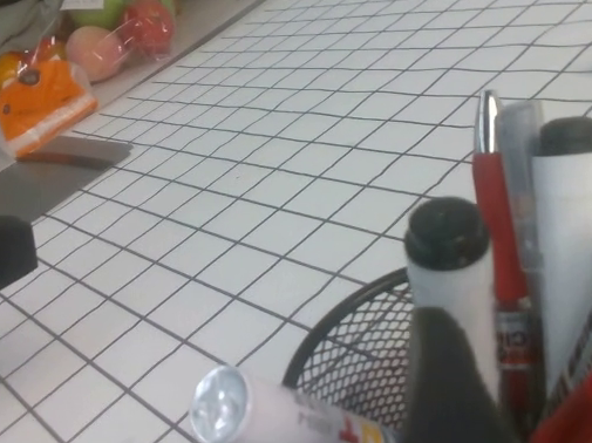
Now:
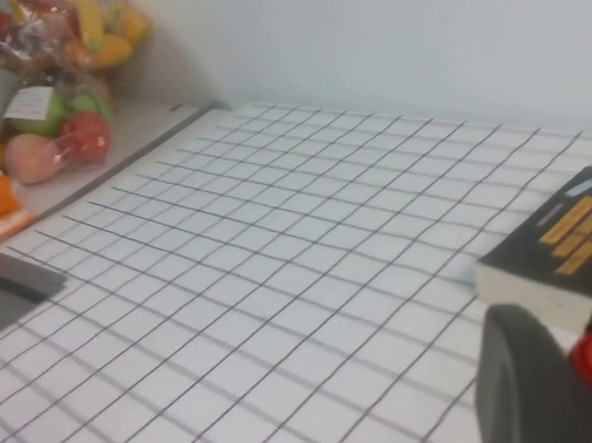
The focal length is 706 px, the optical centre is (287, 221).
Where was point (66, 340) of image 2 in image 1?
[132, 197]
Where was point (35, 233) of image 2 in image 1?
[100, 116]
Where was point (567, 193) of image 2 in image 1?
out of view
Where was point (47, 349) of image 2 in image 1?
[112, 207]
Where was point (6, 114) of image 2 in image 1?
[63, 6]
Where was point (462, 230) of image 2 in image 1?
[591, 25]
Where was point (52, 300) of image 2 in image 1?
[117, 166]
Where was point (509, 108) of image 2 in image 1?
out of view
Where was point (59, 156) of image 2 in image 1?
[120, 46]
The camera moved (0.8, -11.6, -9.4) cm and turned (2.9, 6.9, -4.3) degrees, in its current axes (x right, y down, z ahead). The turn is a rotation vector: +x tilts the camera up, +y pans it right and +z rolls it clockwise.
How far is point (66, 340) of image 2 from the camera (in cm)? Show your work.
Same point in image 1: (132, 197)
Lens distortion: small
Without the rotation = (132, 197) rotated by (-2.9, -6.9, 4.3) degrees = (41, 217)
Shift in y = 217 − 340 = -123 px
Pixels from centre = 217 − 221 = -4 px
Depth = (focal length × move down − pixels from centre × move ahead) ÷ shift = (706 × (-11.6) − (-4) × (-9.4)) ÷ (-123) = (-8189.6 − 37.6) ÷ (-123) = -8227.2 ÷ (-123) = 66.9 cm
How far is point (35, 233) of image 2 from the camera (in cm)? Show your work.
Same point in image 1: (100, 116)
Lens distortion: small
Without the rotation = (100, 116) rotated by (-2.9, -6.9, 4.3) degrees = (15, 131)
Shift in y = 131 − 233 = -102 px
Pixels from centre = 131 − 221 = -90 px
Depth = (focal length × move down − pixels from centre × move ahead) ÷ shift = (706 × (-11.6) − (-90) × (-9.4)) ÷ (-102) = (-8189.6 − 846) ÷ (-102) = -9035.6 ÷ (-102) = 88.6 cm
